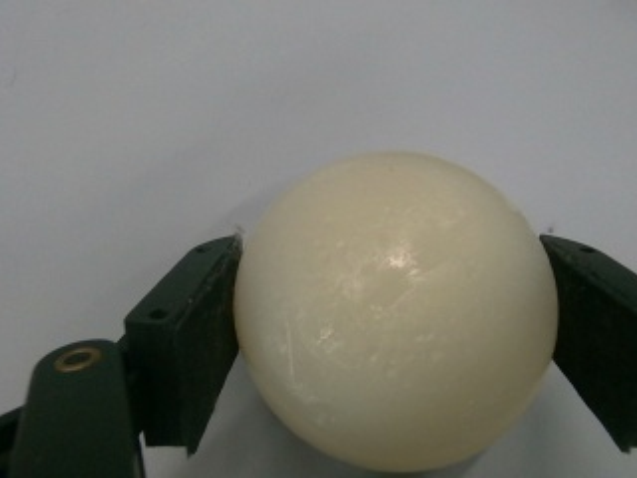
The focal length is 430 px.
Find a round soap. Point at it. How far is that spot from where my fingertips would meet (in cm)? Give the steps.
Where the fingertips would meet: pixel (379, 267), depth ≈ 11.4 cm
Round soap: pixel (397, 299), depth ≈ 7.2 cm
Ahead = object depth - fingertip depth = 7.2 - 11.4 = -4.2 cm
Right of the fingertips ≈ -0.1 cm
Down from the fingertips ≈ 0.3 cm
Straight-line distance = √(ahead² + right² + down²) = √((-4.2)² + (-0.1)² + 0.3²) = 4.2 cm
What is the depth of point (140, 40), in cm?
15.7
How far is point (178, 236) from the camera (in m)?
0.124
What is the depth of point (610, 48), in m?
0.159
